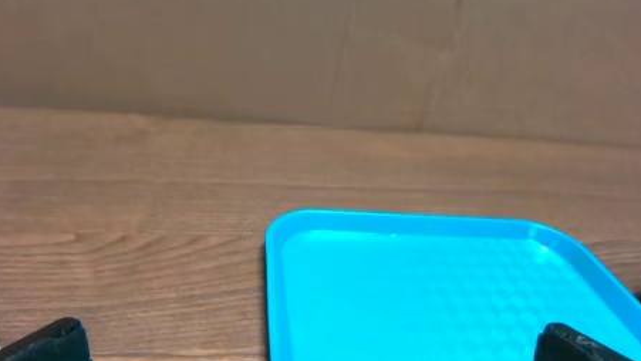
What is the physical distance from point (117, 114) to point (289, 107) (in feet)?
0.713

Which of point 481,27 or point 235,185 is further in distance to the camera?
point 481,27

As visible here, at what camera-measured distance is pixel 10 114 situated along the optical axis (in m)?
0.524

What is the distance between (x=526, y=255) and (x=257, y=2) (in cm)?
40.0

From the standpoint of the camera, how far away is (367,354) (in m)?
0.307

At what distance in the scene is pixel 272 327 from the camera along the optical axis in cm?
29.6

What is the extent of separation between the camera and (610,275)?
1.329 ft

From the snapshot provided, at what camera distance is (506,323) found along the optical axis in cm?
35.4

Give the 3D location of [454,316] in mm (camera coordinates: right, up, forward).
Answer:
(101, -103, 352)

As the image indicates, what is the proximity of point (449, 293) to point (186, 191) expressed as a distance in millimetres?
257

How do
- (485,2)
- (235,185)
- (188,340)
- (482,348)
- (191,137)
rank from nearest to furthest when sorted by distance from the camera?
(188,340) → (482,348) → (235,185) → (191,137) → (485,2)

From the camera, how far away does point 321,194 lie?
0.479m

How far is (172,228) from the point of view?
393mm

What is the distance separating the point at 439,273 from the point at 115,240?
0.883 ft

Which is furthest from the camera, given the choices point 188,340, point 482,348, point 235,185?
point 235,185

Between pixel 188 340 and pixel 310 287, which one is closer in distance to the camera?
pixel 188 340

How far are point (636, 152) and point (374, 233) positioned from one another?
566mm

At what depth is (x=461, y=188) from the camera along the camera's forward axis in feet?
1.777

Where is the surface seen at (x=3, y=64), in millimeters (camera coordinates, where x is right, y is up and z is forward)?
(-370, 135, 527)

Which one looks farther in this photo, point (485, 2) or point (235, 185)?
point (485, 2)

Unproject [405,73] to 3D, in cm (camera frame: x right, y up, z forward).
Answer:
(11.5, 14.5, 62.4)

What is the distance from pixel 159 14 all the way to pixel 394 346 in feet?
1.441

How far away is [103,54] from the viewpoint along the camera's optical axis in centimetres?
54.1
